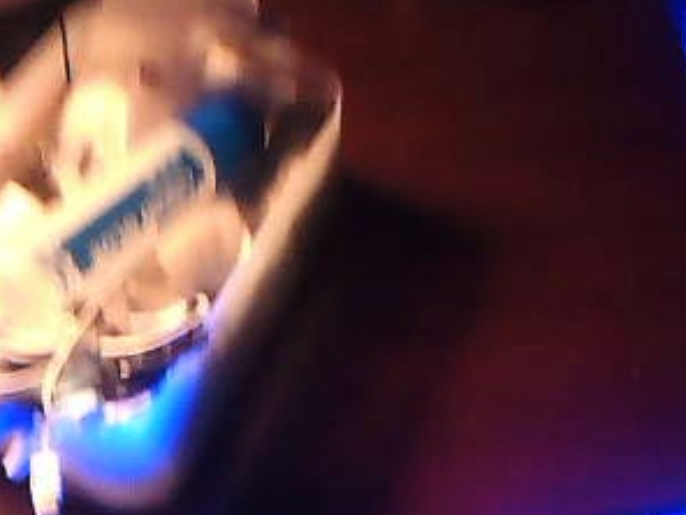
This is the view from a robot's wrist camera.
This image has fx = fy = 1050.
Seen from the camera, the point at (276, 100) lies at a depth of 536mm.
Along the camera's viewing axis, the point at (149, 75) is 551mm out.
Measured from the camera, the point at (575, 126) is 632mm away.
From the lens, the point at (256, 247) is about 478mm away.
